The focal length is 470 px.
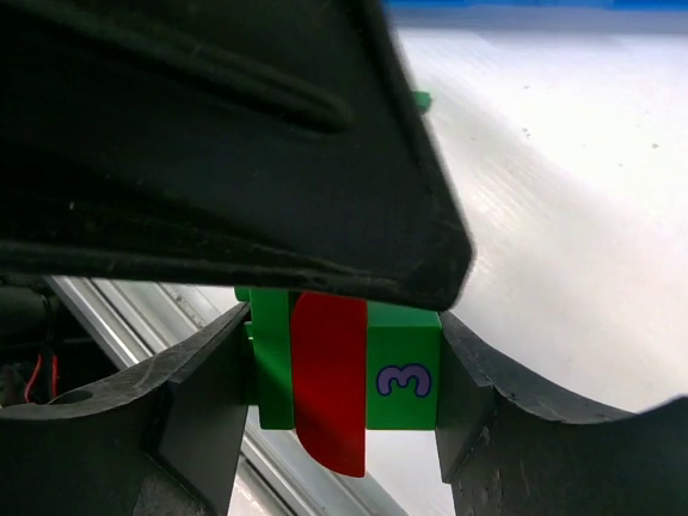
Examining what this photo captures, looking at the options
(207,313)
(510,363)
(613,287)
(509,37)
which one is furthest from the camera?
(207,313)

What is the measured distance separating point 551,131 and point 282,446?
284 millimetres

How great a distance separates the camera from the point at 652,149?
28.4 centimetres

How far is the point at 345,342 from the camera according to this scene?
0.384 feet

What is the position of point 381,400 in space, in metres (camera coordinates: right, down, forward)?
(0.010, 0.037, 0.123)

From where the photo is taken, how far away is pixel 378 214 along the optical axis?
0.225 ft

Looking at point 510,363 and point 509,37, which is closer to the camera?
point 510,363

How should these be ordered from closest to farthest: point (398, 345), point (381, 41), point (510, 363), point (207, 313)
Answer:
point (381, 41) → point (510, 363) → point (398, 345) → point (207, 313)

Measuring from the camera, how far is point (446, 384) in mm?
110

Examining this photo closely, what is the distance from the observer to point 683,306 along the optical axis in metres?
0.27

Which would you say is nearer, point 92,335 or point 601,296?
point 601,296

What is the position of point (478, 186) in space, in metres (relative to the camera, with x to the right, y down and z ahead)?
(0.090, -0.048, 0.311)

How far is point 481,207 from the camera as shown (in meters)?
0.31

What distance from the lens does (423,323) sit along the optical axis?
11.8cm

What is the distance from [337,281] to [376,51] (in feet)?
0.10

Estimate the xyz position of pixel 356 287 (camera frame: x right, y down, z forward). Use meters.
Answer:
(0.002, 0.004, 0.072)

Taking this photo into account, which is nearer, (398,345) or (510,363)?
(510,363)

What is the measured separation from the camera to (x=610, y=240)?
28.6 cm

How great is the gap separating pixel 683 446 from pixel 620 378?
288 millimetres

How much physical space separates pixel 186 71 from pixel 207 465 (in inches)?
3.16

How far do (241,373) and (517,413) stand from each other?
0.263 feet

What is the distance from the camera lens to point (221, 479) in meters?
0.11

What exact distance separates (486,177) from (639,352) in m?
0.14
